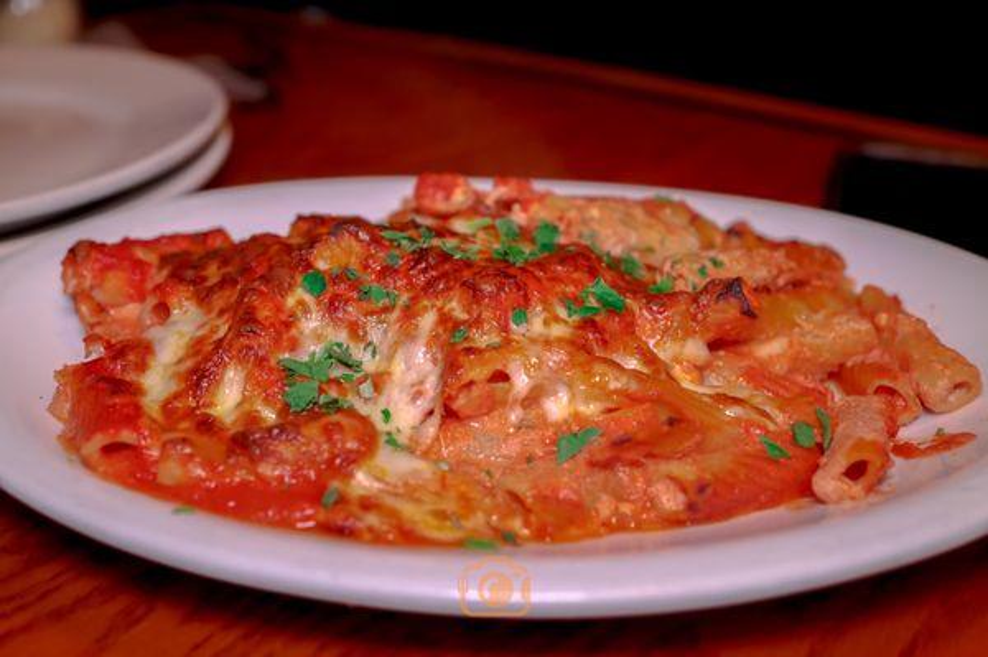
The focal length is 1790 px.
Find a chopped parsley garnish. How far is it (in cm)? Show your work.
Location: (316, 377)
Endpoints: (285, 402), (349, 351)
Span in pixels = √((349 - 285)² + (402 - 351)²) = 82 px
Physical span ≈ 2.1 cm
Distance = focal length × physical span / span in pixels = 1790 × 2.1 / 82 = 45.8 cm
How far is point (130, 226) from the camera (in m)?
0.578
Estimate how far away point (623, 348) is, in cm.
46.4
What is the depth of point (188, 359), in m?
0.466
